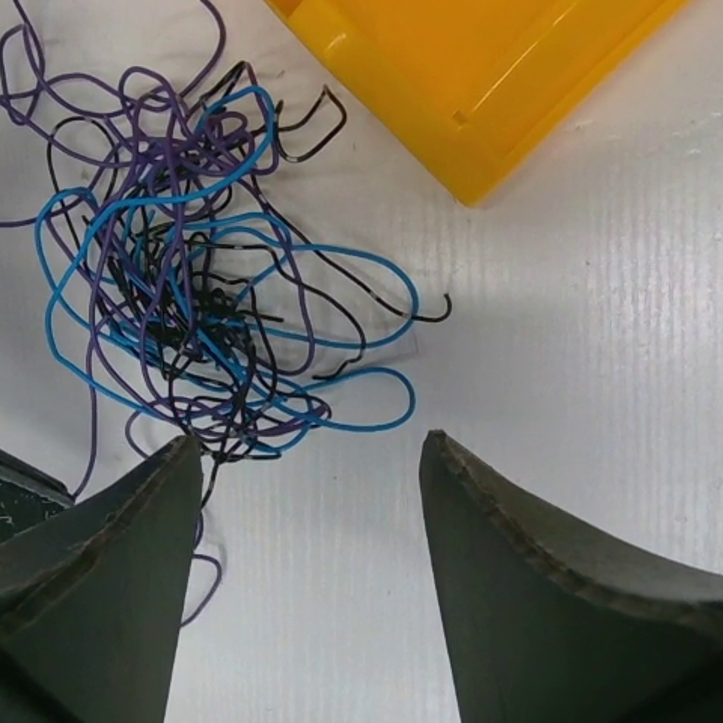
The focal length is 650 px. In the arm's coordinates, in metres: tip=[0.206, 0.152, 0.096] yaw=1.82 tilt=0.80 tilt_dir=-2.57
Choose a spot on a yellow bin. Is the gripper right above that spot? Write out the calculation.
Yellow bin: pixel (524, 44)
Spot straight below the gripper: (379, 381)
Error right in the picture ≈ 0.046 m
Error up in the picture ≈ 0.093 m
Picture right, in the arm's axes = (cos(yaw), sin(yaw)) = (cos(1.82), sin(1.82)) = (-0.247, 0.969)
Picture up, in the arm's axes = (-sin(yaw), cos(yaw)) = (-0.969, -0.247)
Move = error right * picture right + error up * picture up = 0.046 * (-0.247, 0.969) + 0.093 * (-0.969, -0.247) = (-0.101, 0.022) m
New position = tip + move = (0.206, 0.152) + (-0.101, 0.022) = (0.105, 0.174) m
Distance to move = sqrt((-0.101)^2 + 0.022^2) = 0.103 m
Lined up (within 0.02 m)? 0.103 >= 0.02, so no
